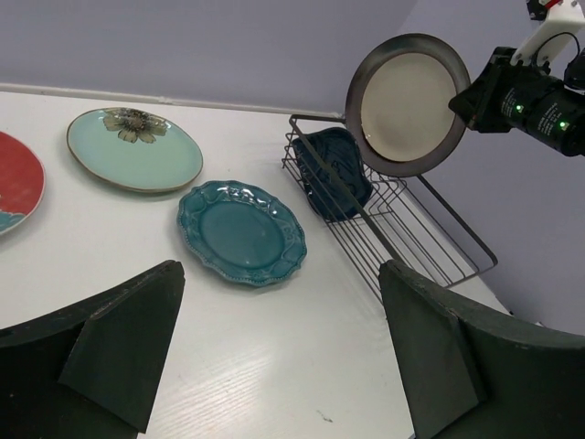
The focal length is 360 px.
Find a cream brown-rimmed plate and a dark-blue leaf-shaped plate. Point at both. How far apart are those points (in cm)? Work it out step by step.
Cream brown-rimmed plate: at (405, 128), depth ≈ 57.3 cm
Dark-blue leaf-shaped plate: at (244, 235), depth ≈ 55.3 cm
Offset across the image ≈ 30.7 cm
Depth offset = 57.3 - 55.3 = 2.0 cm
Total distance = √(offset across the image² + depth offset²) = √(30.7² + 2.0²) = 30.8 cm
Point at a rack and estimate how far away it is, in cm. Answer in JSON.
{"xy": [407, 223], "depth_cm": 80.9}
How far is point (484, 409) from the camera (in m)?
0.070
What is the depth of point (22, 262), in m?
0.387
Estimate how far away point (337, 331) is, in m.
0.515
